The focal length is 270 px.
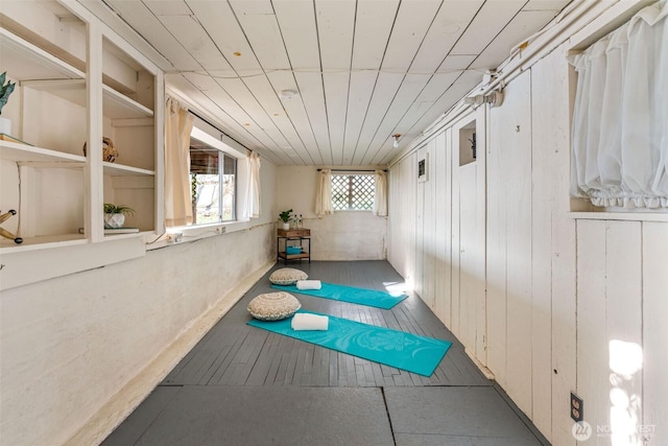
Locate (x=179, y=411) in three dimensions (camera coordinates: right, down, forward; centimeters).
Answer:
(-85, 103, 149)

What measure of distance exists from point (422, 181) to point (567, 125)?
6.95ft

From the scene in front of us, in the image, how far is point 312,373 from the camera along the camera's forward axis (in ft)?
6.05

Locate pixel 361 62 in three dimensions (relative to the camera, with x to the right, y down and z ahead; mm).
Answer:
(163, -945, 1589)

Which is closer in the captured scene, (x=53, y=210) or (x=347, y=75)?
(x=53, y=210)

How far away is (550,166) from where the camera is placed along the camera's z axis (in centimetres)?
128

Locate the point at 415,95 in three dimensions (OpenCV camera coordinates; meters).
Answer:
(0.63, -0.98, 2.08)

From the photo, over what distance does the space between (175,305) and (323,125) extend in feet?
7.22

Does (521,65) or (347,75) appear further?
(347,75)

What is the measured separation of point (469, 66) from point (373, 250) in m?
4.58

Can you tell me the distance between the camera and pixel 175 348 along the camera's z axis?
2074 mm

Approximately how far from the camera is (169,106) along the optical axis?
6.41ft

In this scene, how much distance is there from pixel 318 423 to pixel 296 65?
202cm

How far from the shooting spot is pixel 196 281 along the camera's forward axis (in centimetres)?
258

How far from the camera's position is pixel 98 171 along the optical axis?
4.00 feet

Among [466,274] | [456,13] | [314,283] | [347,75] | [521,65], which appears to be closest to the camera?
[456,13]

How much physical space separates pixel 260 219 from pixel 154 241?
2.94 metres

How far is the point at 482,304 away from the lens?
6.27ft

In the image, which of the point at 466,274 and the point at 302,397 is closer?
the point at 302,397

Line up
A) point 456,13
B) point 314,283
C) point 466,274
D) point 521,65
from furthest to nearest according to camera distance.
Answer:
point 314,283 → point 466,274 → point 521,65 → point 456,13

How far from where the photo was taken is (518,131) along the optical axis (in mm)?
1506

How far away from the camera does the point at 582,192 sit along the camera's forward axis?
1.13 m

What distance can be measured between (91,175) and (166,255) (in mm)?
1011
